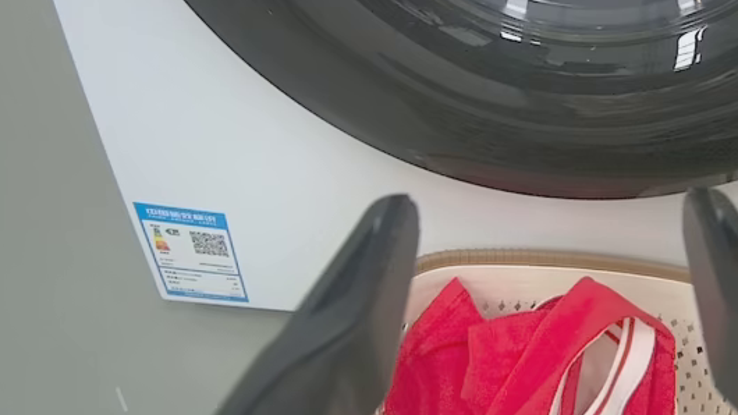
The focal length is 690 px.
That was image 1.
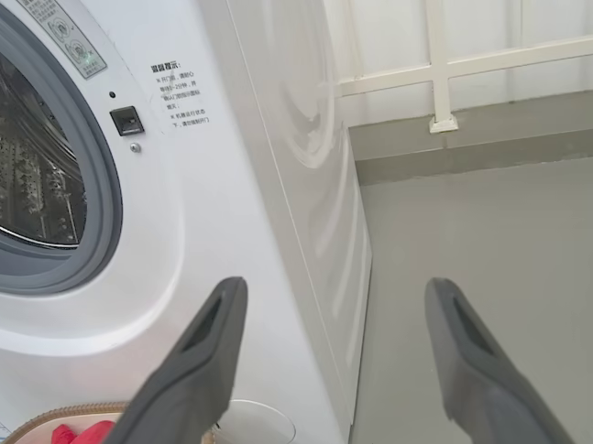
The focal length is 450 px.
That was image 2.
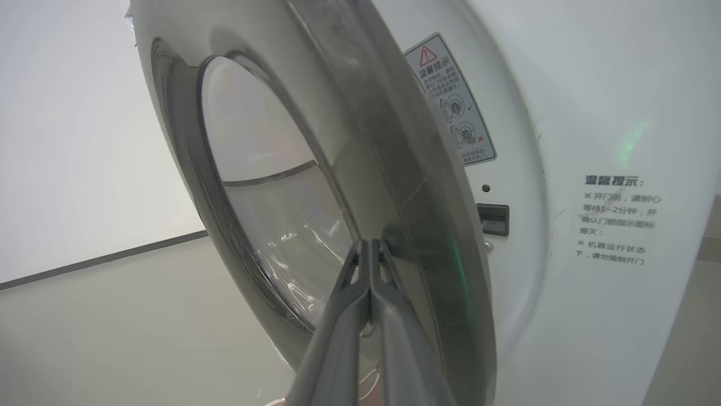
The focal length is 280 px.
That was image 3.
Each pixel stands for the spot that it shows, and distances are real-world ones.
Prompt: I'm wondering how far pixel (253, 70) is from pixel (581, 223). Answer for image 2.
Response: 702 mm.

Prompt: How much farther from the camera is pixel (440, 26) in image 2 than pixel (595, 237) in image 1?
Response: 518 mm.

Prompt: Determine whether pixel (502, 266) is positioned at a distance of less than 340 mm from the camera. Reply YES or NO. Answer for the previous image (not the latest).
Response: NO.

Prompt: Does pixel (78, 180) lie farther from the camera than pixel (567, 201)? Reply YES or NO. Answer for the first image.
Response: YES.

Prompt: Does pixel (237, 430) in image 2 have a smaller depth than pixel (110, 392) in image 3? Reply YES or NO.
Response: YES.

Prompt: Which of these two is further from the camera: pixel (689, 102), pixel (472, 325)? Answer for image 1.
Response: Pixel (472, 325).

